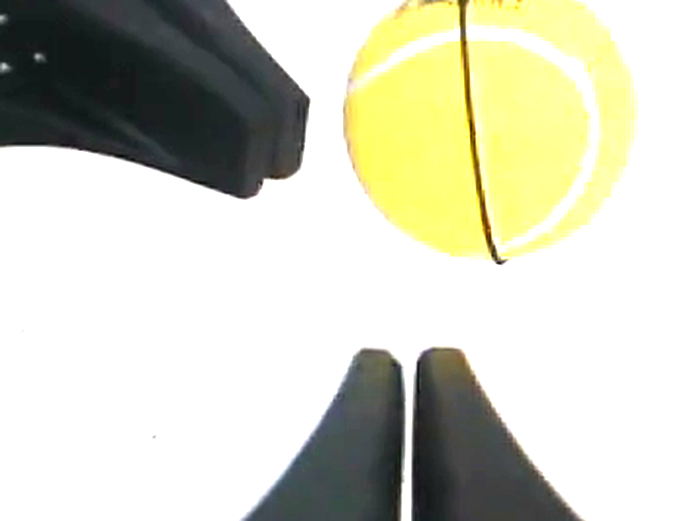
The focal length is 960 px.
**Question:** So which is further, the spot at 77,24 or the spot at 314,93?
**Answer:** The spot at 314,93

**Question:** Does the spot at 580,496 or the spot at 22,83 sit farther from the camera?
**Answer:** The spot at 580,496

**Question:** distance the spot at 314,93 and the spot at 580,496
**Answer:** 28 cm

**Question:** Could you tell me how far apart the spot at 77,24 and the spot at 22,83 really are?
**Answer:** 2 cm

